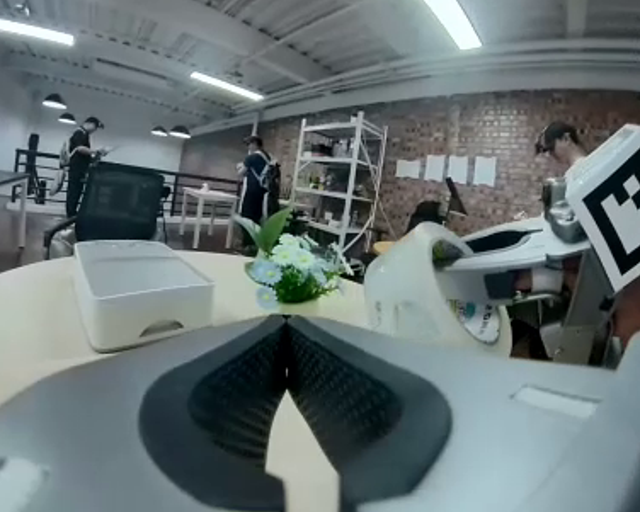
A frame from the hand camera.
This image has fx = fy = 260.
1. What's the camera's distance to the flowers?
1.2 feet
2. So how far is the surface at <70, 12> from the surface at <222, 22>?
7.8 feet
